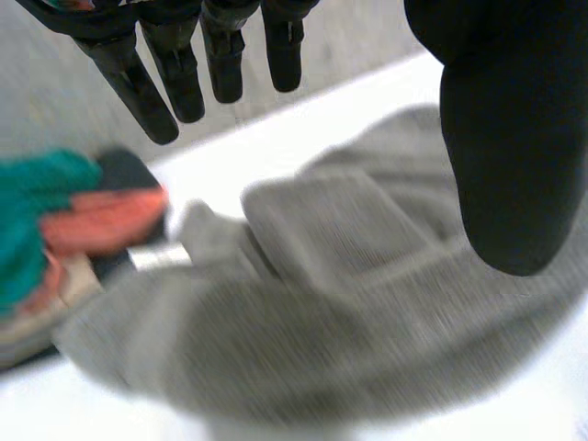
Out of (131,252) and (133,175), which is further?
(133,175)

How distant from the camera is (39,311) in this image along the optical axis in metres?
0.327

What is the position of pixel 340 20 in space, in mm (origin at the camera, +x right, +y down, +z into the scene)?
(90, -401, 707)

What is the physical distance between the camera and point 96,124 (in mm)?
621

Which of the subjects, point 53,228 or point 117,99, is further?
point 117,99

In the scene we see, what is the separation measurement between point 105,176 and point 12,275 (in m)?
0.218

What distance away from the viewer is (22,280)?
315 millimetres

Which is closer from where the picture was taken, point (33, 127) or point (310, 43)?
point (33, 127)

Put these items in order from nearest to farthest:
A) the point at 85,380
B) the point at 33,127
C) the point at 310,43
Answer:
the point at 85,380
the point at 33,127
the point at 310,43

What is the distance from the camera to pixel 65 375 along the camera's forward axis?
287 mm

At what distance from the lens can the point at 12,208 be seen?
335 millimetres

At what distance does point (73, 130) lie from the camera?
611mm

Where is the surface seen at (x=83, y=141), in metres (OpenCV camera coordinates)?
(-0.370, -0.143, 0.625)

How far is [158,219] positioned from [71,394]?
0.217 metres

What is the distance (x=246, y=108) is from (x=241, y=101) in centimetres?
1.9

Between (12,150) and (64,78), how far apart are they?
0.491 feet

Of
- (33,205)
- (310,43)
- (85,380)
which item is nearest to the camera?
(85,380)

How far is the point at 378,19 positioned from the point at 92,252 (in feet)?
2.269

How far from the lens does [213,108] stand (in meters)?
0.683

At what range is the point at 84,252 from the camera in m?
0.382

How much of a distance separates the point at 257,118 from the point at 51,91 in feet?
1.146

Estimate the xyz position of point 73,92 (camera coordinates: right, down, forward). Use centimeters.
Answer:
(-36.3, -21.6, 58.8)

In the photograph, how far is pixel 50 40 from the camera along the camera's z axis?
548 mm
